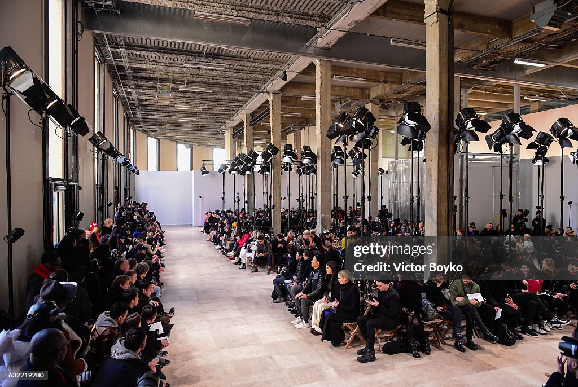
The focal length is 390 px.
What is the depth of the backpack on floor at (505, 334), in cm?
502.3
